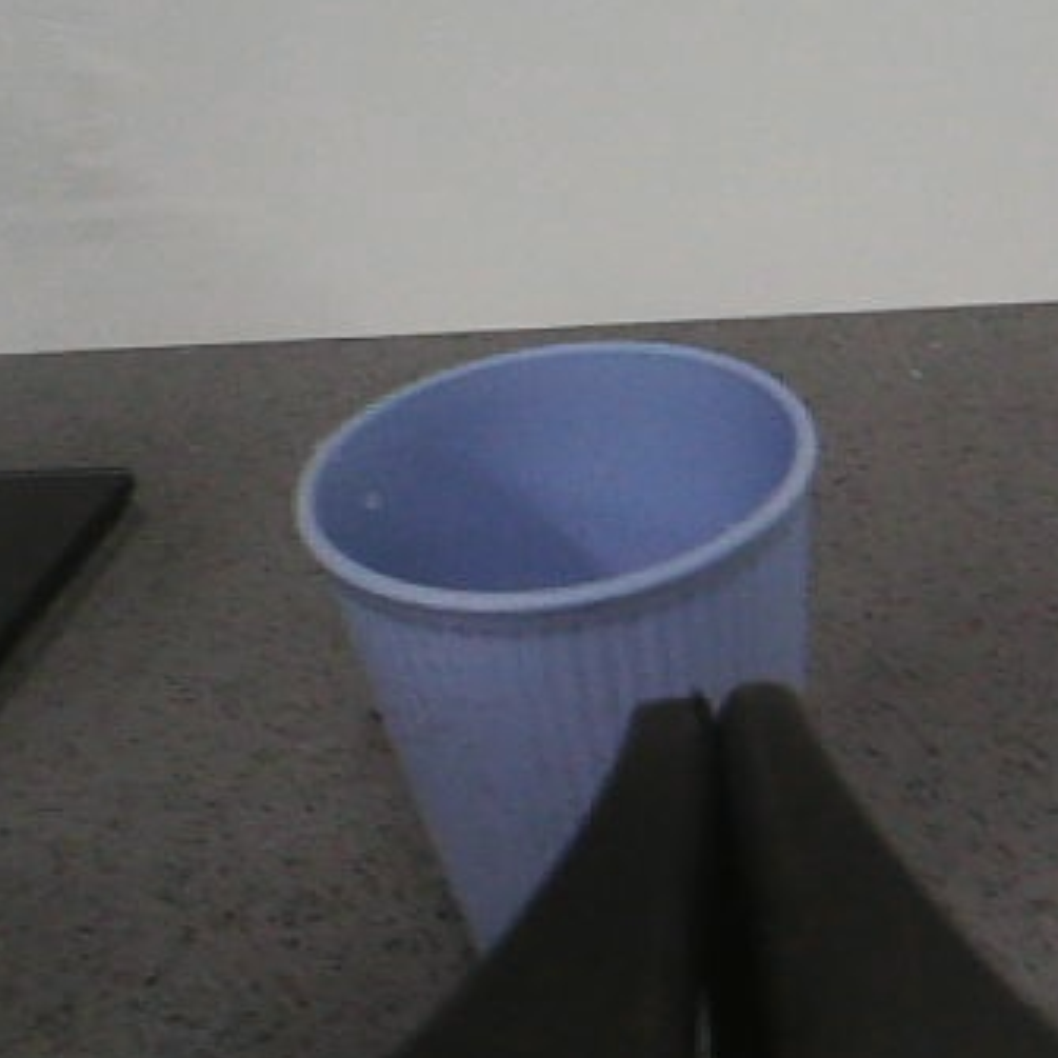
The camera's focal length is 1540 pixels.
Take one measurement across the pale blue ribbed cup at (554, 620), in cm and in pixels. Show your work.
Physical span ≈ 7.3 cm
Edge pixels: (374, 696), (808, 513)
Span in pixels = √((808 - 374)² + (696 - 513)²) = 471 px
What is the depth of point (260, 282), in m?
0.556
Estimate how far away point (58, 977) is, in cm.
30.2
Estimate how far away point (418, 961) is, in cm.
29.7
